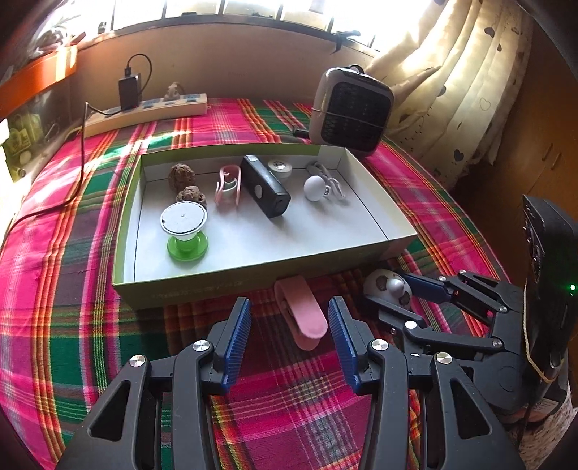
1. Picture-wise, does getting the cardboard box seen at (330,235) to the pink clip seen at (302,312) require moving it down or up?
down
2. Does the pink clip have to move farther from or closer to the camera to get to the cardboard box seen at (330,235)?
farther
